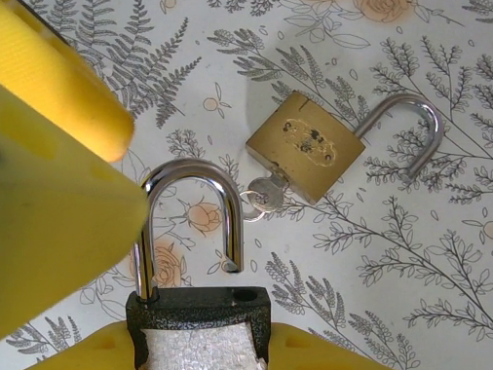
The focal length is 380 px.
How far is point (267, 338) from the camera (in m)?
0.082
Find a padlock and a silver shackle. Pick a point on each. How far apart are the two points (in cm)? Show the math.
Padlock: pixel (200, 338), depth ≈ 8.1 cm
Silver shackle: pixel (178, 169), depth ≈ 8.5 cm
Gap across the image ≈ 3.7 cm
Depth gap = 8.5 - 8.1 = 0.4 cm
Straight-line distance = sqrt(gap across the image^2 + depth gap^2) = sqrt(3.7^2 + 0.4^2) = 3.7 cm
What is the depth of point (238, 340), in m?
0.081
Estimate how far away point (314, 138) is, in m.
0.190
